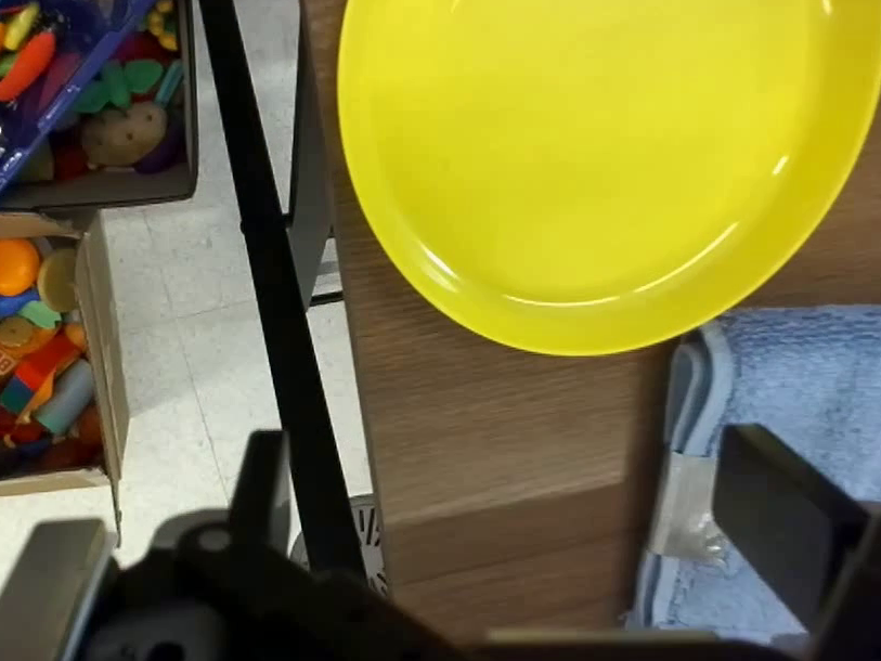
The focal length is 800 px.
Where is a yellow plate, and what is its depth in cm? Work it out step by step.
Location: (607, 119)
Edge pixels: (348, 163), (852, 163)
Size in the image = 852 - 348 = 504 px
Physical size: about 16.8 cm
Distance = focal length * physical size / size in the image = 800 * 16.8 / 504 = 26.7 cm
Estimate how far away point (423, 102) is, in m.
0.25
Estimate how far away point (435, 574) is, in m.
0.32
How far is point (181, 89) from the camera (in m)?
0.76
